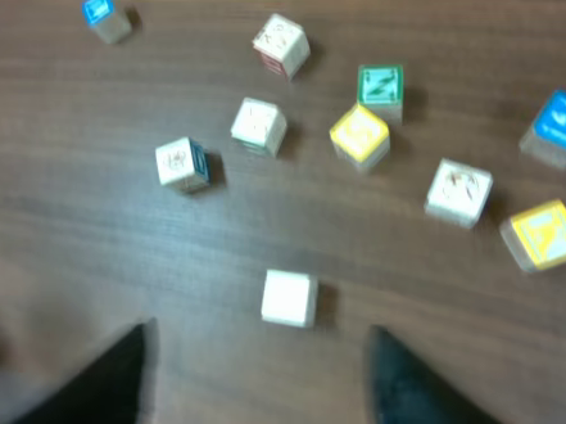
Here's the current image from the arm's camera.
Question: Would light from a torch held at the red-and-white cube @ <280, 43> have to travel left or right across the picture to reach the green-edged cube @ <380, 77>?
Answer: right

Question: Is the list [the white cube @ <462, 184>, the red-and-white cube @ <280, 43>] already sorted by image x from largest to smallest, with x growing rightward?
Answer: yes

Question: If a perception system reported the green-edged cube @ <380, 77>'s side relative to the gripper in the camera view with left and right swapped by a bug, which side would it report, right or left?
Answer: left

